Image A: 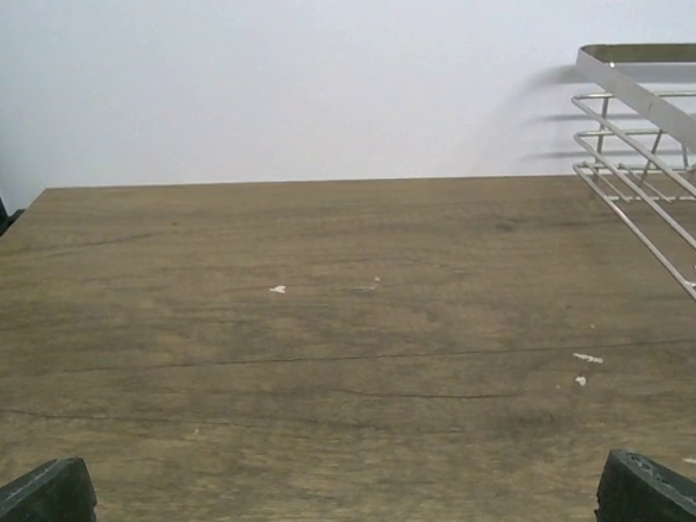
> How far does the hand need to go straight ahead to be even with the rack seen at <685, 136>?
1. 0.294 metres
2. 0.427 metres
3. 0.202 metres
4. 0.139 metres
3
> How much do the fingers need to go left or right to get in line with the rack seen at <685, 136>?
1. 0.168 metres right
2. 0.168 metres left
1
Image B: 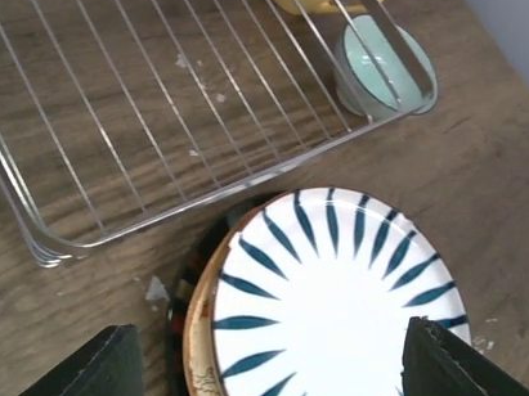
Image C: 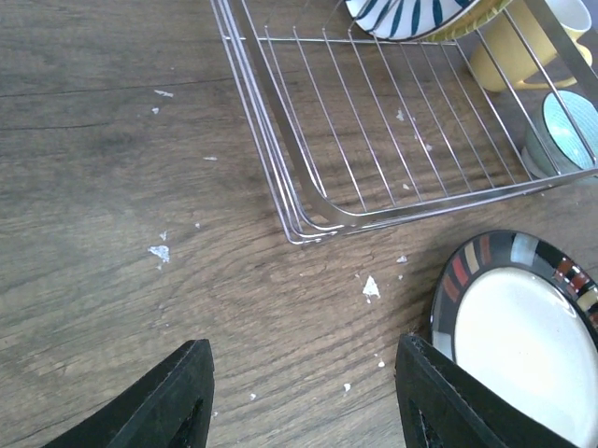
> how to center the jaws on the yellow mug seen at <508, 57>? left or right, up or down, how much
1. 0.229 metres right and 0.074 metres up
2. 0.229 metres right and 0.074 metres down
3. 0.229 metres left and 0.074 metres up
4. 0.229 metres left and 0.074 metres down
1
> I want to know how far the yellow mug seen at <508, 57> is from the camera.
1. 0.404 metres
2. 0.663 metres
1
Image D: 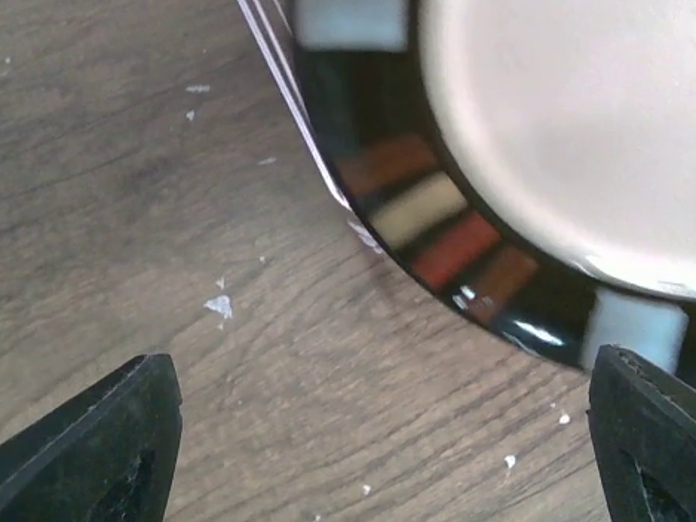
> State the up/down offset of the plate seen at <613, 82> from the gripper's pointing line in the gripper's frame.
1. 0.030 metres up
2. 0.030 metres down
1
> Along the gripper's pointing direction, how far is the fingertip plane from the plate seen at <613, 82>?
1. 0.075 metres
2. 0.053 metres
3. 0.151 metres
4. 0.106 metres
1
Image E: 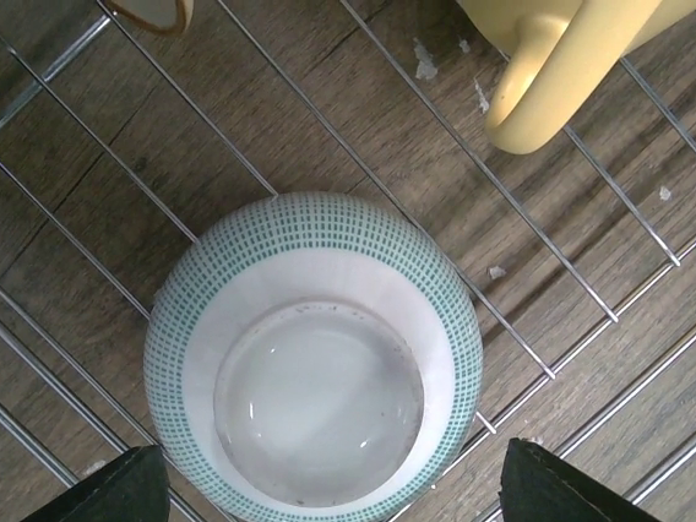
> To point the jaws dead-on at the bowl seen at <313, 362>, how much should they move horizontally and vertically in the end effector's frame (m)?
0.005 metres left and 0.013 metres up
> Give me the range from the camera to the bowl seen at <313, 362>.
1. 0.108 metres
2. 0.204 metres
1
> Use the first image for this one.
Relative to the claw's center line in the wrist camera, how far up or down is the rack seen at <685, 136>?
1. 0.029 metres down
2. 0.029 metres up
2
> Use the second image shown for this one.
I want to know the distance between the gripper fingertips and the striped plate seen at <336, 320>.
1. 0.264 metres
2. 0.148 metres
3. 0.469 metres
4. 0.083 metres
1
